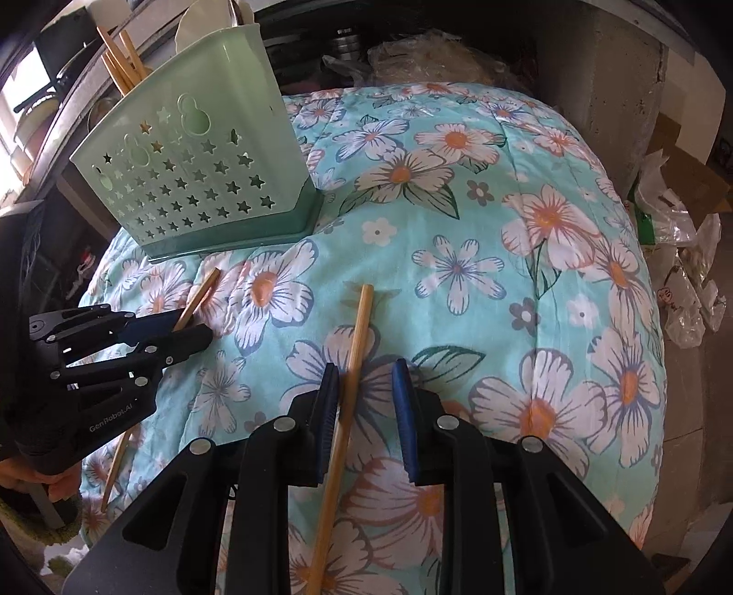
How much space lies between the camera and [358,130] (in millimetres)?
232

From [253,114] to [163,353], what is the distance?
0.450 ft

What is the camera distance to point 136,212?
0.167 meters

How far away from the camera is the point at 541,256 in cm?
12.5

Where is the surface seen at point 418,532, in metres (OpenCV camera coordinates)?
(0.022, 0.093, 0.084)

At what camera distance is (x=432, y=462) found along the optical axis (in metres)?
0.065

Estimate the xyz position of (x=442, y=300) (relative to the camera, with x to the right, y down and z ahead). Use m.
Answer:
(0.038, -0.001, 0.131)

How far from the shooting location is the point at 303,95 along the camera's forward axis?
0.990 feet

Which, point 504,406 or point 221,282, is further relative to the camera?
point 221,282

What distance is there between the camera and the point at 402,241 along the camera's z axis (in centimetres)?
15.1

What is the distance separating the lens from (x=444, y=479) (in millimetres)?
63

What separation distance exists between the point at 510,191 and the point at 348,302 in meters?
0.125

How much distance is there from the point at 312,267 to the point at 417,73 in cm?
38.3

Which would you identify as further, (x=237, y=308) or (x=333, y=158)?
(x=333, y=158)

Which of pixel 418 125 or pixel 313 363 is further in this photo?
pixel 418 125

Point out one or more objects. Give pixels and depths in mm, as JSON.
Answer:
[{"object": "green star-cut plastic holder", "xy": [192, 183], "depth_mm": 146}]

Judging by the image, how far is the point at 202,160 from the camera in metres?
0.132

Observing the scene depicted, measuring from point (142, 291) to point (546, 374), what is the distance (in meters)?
0.296
